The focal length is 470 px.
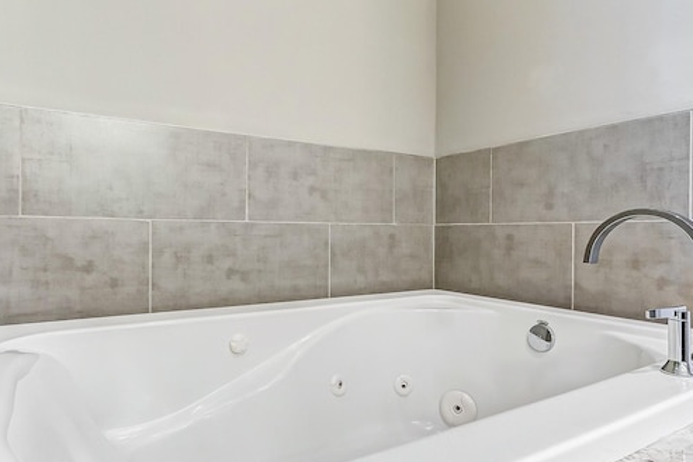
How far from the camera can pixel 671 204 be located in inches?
45.0

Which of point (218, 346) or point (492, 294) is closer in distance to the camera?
point (218, 346)

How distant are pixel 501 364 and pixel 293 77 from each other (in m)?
1.04

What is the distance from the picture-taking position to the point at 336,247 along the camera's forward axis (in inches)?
61.4

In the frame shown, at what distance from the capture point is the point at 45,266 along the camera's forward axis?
1.12 meters

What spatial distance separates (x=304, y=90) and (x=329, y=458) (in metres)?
1.07

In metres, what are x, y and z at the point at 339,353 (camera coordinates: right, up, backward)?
(-0.02, -0.32, -1.27)

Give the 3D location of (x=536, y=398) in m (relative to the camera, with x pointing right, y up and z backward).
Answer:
(0.46, -0.40, -1.17)

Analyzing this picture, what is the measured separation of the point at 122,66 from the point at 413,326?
1067mm

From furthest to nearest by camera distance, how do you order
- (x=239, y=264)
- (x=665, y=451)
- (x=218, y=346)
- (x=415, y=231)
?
(x=415, y=231)
(x=239, y=264)
(x=218, y=346)
(x=665, y=451)

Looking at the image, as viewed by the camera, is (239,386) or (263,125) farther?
(263,125)

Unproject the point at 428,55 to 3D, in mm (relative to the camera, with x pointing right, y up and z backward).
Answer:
(312, 677, -1781)

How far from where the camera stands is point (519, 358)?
48.6 inches

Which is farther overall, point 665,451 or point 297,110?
point 297,110

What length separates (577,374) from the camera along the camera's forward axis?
3.65 ft

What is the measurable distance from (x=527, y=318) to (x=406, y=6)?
1.19 m

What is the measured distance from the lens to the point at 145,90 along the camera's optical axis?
1.23m

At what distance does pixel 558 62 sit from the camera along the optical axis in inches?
54.5

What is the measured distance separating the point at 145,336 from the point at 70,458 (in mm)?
421

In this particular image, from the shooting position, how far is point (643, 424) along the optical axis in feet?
1.76

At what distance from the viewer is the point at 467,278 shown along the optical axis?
167 cm

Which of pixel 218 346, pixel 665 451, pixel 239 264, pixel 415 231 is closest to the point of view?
pixel 665 451

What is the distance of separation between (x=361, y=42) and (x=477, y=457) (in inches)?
57.4
